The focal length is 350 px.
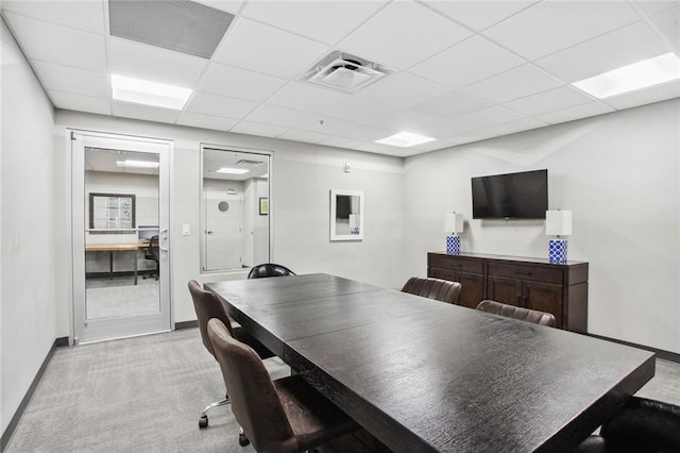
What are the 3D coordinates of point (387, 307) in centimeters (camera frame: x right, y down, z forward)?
(28, 48, 211)

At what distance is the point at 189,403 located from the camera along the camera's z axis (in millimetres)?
2574

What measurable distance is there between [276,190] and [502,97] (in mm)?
3057

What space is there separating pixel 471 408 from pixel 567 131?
4.22 meters

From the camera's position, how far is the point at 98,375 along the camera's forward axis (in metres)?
3.03

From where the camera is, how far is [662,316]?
3418 millimetres

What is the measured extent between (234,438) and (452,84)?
3.13m

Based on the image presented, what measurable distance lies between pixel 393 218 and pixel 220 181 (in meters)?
2.98

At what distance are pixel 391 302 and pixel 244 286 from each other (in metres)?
1.21

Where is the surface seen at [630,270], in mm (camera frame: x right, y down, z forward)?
(2974, 451, 3625)

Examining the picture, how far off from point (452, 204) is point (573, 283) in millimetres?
2154

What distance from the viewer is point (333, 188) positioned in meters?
5.60

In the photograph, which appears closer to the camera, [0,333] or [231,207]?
[0,333]

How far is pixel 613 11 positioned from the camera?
2.01m

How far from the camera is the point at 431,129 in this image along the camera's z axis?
450 cm

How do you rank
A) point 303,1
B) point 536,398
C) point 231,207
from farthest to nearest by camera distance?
point 231,207
point 303,1
point 536,398

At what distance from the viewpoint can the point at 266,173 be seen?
5137 millimetres

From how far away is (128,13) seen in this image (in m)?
2.04

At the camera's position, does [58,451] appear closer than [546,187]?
Yes

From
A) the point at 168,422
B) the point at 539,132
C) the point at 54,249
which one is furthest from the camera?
the point at 539,132

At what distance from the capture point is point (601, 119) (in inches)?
151

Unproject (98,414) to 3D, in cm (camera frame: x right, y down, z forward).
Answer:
(-165, 128, 242)

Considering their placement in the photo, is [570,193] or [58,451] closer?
[58,451]
